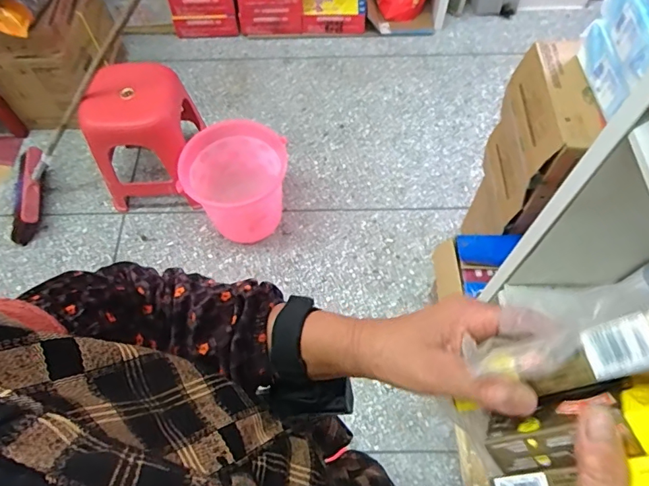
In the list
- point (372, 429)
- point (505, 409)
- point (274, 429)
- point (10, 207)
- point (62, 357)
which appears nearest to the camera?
point (62, 357)

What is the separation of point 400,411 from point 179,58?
1676mm

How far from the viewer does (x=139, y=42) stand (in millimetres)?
1997

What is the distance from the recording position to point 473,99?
1922mm

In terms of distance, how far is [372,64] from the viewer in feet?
6.67

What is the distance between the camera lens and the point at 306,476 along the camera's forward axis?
319 mm

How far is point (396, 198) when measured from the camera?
168.9 centimetres

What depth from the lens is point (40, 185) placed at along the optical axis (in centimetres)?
168.8

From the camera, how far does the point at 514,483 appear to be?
0.28m

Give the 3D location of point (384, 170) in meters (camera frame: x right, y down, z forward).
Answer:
(0.226, -0.273, 1.753)

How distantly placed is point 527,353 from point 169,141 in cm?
142.0

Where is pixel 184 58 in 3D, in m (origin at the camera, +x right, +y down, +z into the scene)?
(-0.610, -0.805, 2.035)

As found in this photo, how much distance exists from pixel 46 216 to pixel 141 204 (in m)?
0.33

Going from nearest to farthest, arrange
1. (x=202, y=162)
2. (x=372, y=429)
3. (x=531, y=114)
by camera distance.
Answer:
1. (x=531, y=114)
2. (x=372, y=429)
3. (x=202, y=162)

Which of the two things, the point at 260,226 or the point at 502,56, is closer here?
the point at 260,226

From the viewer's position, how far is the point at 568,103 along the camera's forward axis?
0.92 m

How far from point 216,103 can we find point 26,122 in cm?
72.1

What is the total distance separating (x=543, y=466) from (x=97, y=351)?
263 mm

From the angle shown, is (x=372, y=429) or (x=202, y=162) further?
(x=202, y=162)

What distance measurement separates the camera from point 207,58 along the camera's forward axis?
2.04 metres

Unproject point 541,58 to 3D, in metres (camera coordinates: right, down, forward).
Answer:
(0.442, -0.378, 0.955)

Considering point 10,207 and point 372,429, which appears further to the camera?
point 10,207

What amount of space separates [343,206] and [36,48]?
3.712 ft
